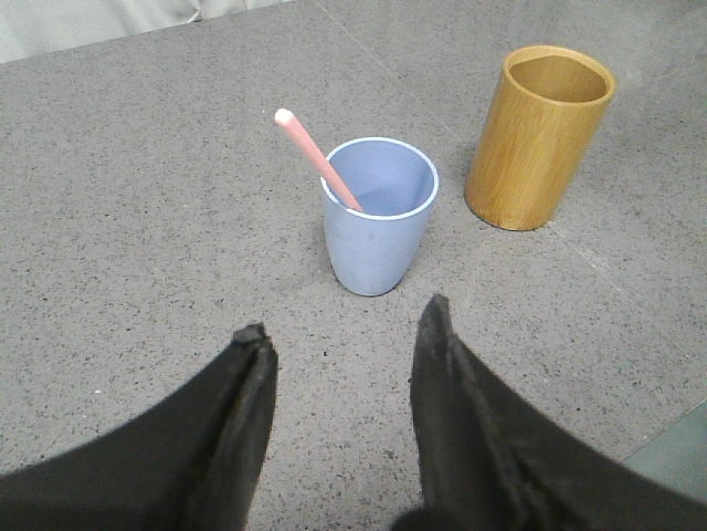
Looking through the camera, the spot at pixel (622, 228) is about 484 millimetres away.
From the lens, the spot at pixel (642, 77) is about 645 millimetres away.
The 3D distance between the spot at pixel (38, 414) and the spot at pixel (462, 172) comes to 394 millimetres.
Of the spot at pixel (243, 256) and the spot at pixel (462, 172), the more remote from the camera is the spot at pixel (462, 172).
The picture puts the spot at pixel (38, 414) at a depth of 352 millimetres.
